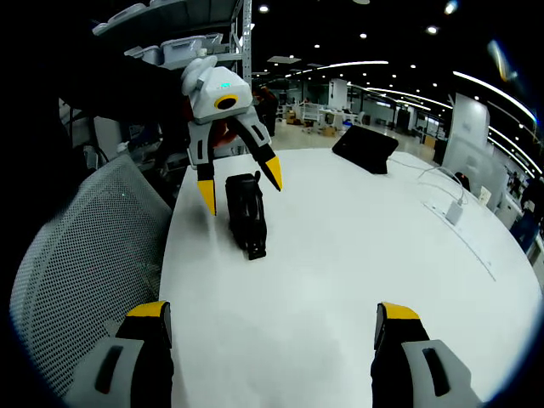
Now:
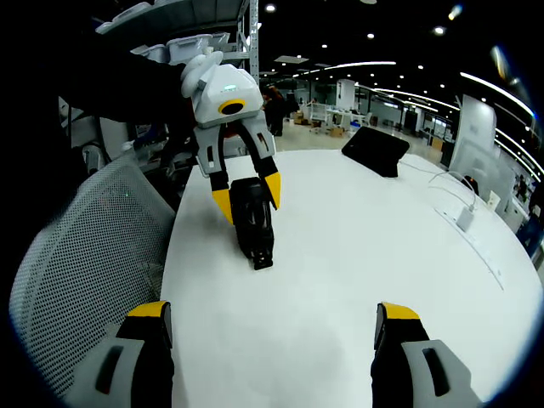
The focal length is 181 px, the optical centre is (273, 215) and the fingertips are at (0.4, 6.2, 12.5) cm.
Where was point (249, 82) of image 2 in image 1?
[241, 80]
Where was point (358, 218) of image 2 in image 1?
[348, 212]
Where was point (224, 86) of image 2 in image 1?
[220, 83]
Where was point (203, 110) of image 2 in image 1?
[200, 106]
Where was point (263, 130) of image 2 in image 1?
[256, 122]
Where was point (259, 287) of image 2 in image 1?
[254, 282]
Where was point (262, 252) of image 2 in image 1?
[256, 243]
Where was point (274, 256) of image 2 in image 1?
[267, 247]
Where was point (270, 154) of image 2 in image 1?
[267, 142]
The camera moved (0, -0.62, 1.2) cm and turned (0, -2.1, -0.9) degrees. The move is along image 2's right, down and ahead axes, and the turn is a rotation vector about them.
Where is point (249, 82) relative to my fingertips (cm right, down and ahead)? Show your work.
Match in image 1: (241, 80)
Lens distortion: too large to triangulate
Depth ≈ 14.7 cm
Right of the camera ≈ -2.4 cm
Down from the camera ≈ -13.7 cm
Offset = (right, down, depth) - fingertips = (-2.4, -13.7, 14.7) - (0.4, 6.2, 12.5) = (-2.8, -19.9, 2.2) cm
Between the fingers? no
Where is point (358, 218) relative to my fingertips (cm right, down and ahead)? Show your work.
Match in image 1: (348, 212)
Lens distortion: small
With the camera's turn undone = (348, 212) rotated by (0, 2.1, 0.9) degrees = (356, 213)
Parallax in y = 213 - 218 = -5 px, too small to triangulate
Depth ≈ 28.4 cm
Right of the camera ≈ 14.5 cm
Down from the camera ≈ 0.4 cm
Offset = (right, down, depth) - fingertips = (14.5, 0.4, 28.4) - (0.4, 6.2, 12.5) = (14.1, -5.8, 15.9) cm
Between the fingers? no
